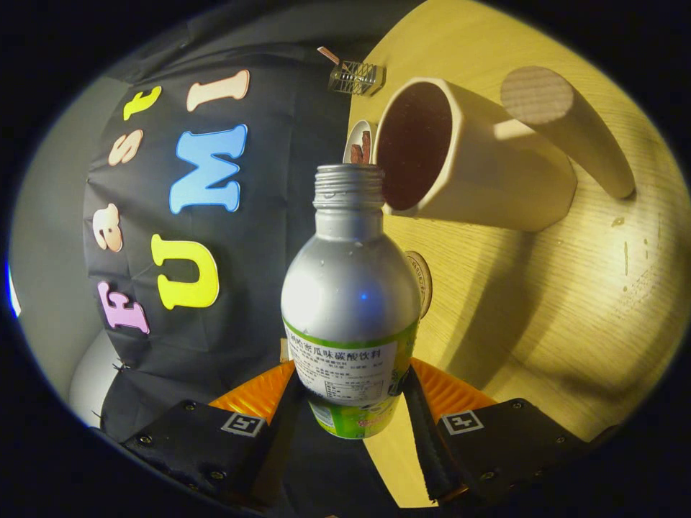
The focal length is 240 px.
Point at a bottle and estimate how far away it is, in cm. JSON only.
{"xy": [349, 296], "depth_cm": 8.4}
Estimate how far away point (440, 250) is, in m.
0.266
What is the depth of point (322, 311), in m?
0.085
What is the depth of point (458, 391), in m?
0.097
